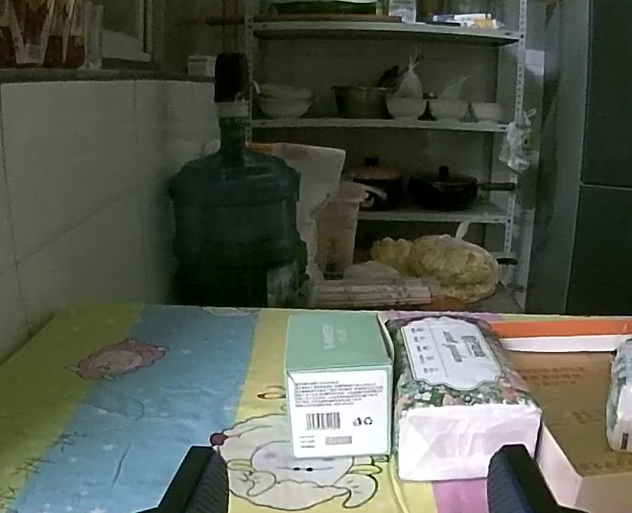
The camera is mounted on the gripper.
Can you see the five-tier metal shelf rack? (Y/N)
Y

